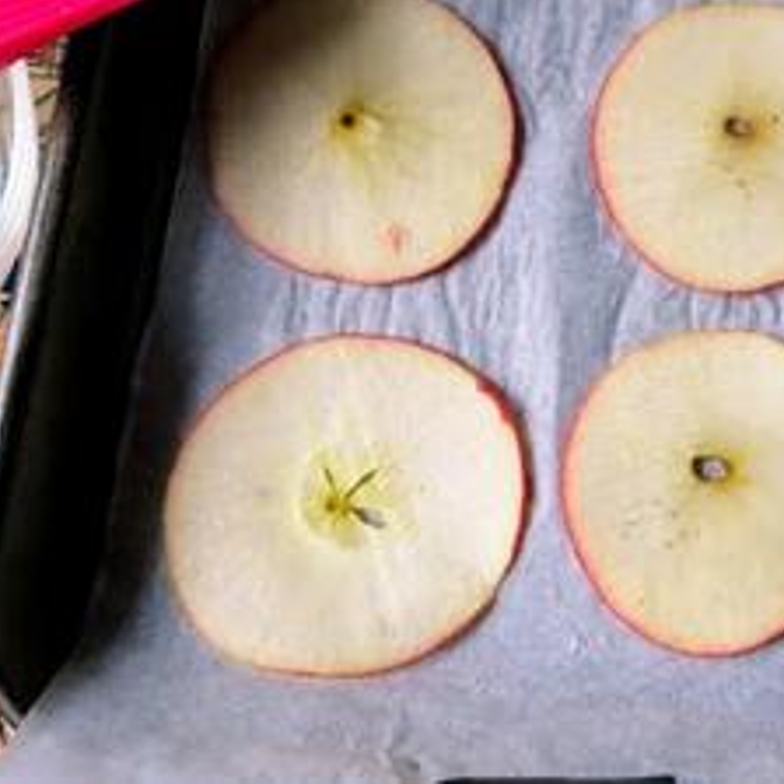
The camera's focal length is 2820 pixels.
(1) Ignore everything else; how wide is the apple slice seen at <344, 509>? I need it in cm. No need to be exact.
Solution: 8
